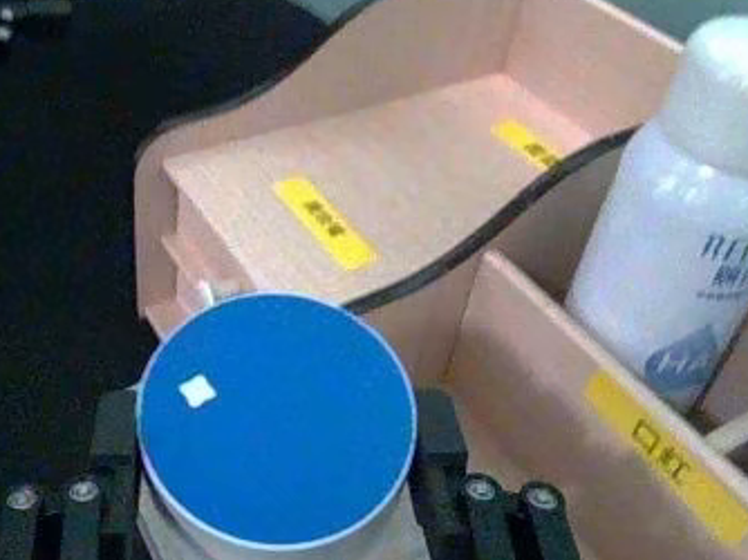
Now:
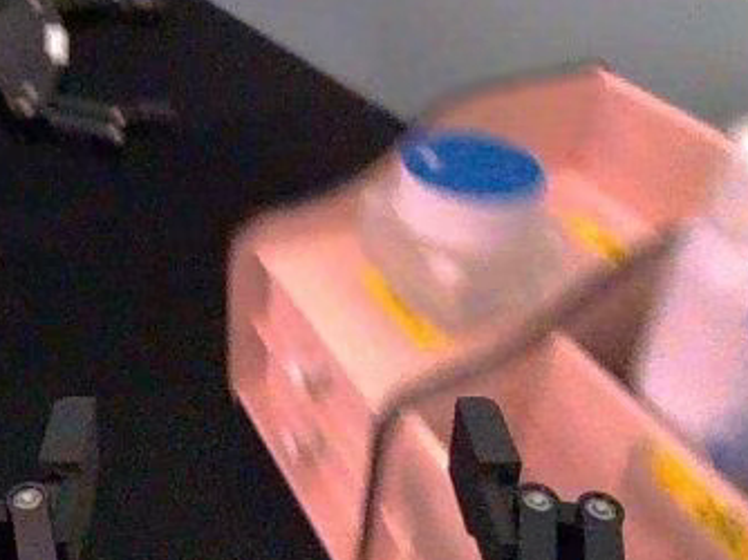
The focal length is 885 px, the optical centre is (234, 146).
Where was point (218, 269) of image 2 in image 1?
[124, 184]
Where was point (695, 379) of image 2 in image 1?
[636, 299]
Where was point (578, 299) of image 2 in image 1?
[510, 212]
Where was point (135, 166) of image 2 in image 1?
[27, 70]
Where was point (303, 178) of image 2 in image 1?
[216, 80]
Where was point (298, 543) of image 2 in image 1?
hidden
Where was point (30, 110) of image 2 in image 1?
out of view
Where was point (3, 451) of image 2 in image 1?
out of view
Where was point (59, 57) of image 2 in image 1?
out of view
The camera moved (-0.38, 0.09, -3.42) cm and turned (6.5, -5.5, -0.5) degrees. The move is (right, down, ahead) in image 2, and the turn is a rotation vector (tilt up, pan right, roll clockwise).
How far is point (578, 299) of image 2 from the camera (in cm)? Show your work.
Match in image 1: (510, 212)
Lens distortion: small
Without the rotation = (510, 212) rotated by (-6.5, 5.5, 0.5) degrees = (611, 322)
Shift in x = 611 − 578 = 33 px
Pixels from centre = 611 − 234 = 377 px
Depth = (focal length × move right − pixels from centre × move ahead) / shift = (885 × (-0.38) − 377 × (-3.42)) / 33 = (-336.3 − (-1289.34)) / 33 = 953.04 / 33 = 28.9 cm
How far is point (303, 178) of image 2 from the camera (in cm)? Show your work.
Match in image 1: (216, 80)
Lens distortion: small
Without the rotation = (216, 80) rotated by (-6.5, 5.5, 0.5) degrees = (301, 181)
Shift in y = 181 − 178 = 3 px, too small to triangulate
Depth by eye ≈ 58.1 cm
